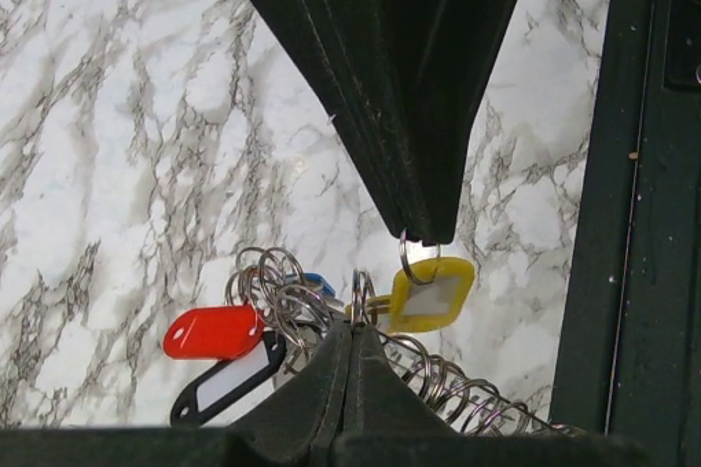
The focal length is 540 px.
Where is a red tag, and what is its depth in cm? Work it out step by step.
Location: (210, 333)
Endpoints: (213, 308), (213, 359)
Span in the image = 359 - 308 = 51 px
Physical span: about 1.8 cm
Depth = focal length * physical span / span in the image = 540 * 1.8 / 51 = 19.1 cm
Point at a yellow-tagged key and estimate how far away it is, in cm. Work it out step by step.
Location: (426, 305)
Endpoints: (392, 294), (466, 294)
Span in the image = 466 - 392 = 74 px
Physical span: about 2.2 cm
Depth = focal length * physical span / span in the image = 540 * 2.2 / 74 = 16.1 cm
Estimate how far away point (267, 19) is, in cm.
10.7
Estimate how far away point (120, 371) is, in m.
0.408
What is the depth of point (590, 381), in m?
0.354
